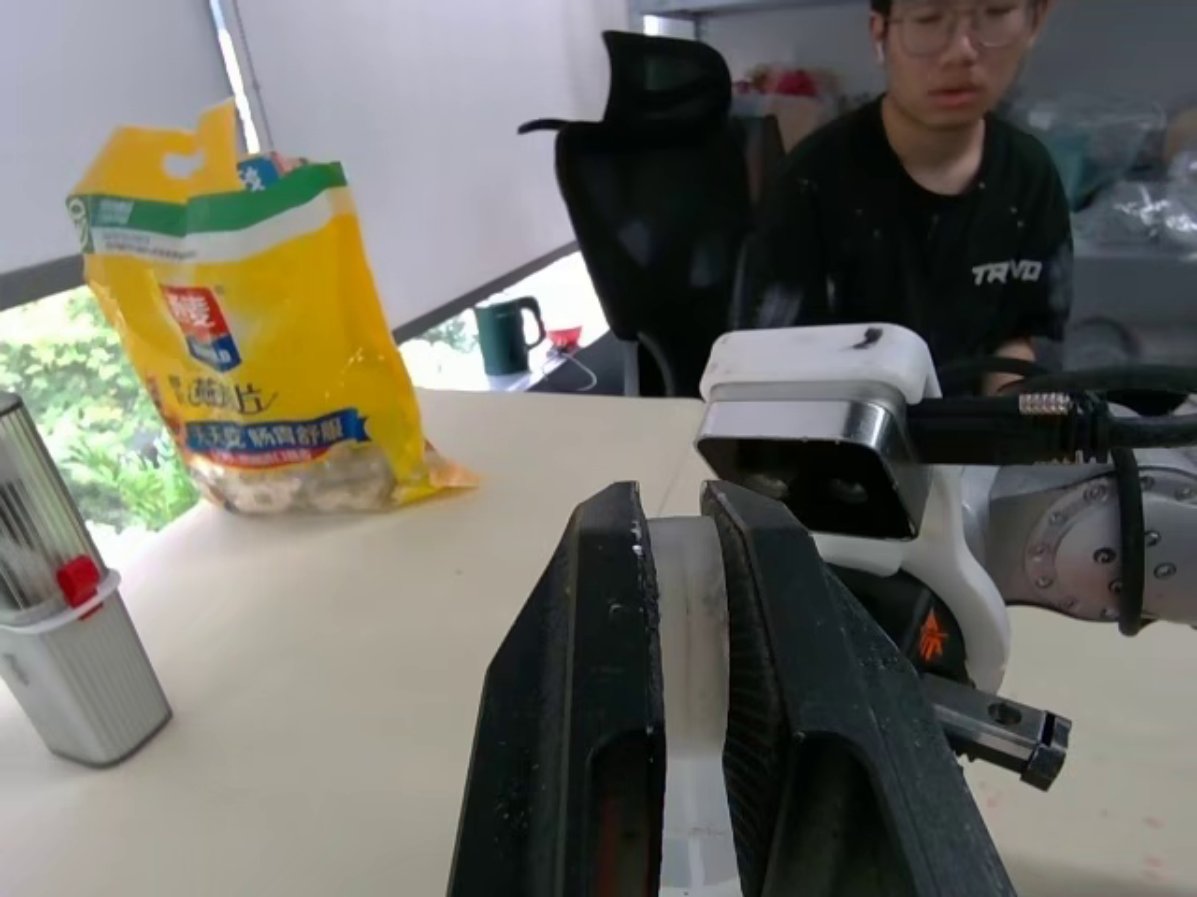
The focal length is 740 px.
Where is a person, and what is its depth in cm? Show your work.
Location: (936, 169)
Edge pixels: (778, 185), (1063, 185)
Size in pixels = 1063 - 778 = 285 px
Real size ~ 37.8 cm
Distance from the camera = focal length * real size / size in pixels = 740 * 37.8 / 285 = 98.1 cm
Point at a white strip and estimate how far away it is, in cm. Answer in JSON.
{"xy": [691, 711], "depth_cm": 8.0}
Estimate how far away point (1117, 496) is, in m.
0.206
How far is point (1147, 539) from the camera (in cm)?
20.9
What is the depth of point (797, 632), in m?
0.067
